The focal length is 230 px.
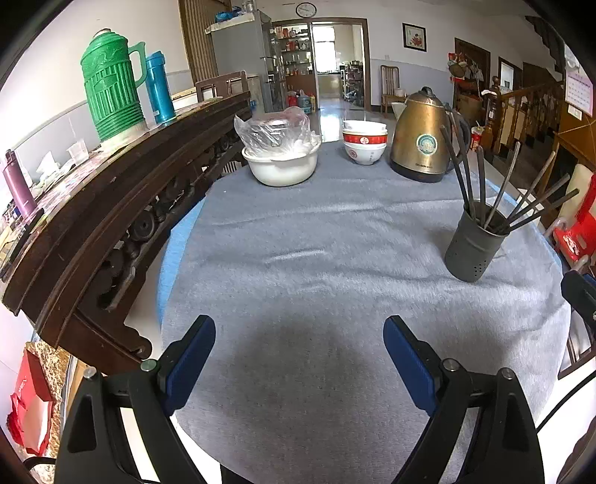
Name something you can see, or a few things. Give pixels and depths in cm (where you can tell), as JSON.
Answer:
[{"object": "brass kettle", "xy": [423, 140], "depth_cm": 41.1}, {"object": "plastic bag", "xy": [277, 135], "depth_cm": 40.7}, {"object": "dark carved wooden sideboard", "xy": [112, 194], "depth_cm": 26.8}, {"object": "green thermos", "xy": [110, 97]}]

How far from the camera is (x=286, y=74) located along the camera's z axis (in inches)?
129.02

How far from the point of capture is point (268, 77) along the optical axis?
212.6 centimetres

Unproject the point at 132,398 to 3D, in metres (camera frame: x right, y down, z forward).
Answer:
(-0.053, 0.046, 0.048)

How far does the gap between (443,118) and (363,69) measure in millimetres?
4385

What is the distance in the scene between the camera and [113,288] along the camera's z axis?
298 millimetres

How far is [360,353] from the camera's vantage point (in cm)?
23.5

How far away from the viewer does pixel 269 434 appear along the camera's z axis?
0.18m

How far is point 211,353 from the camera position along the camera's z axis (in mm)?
249

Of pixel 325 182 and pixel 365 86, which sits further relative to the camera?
pixel 365 86

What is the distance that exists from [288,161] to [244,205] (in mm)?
129

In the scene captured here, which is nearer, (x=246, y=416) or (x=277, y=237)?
(x=246, y=416)

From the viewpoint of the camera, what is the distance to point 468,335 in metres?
0.22

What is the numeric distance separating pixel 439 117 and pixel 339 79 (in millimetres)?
4758

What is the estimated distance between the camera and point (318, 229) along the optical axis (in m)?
0.39

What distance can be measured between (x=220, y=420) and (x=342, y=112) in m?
4.48

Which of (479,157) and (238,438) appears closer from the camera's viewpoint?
(479,157)

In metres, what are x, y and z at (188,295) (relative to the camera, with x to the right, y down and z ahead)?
(-0.162, 0.060, 0.310)
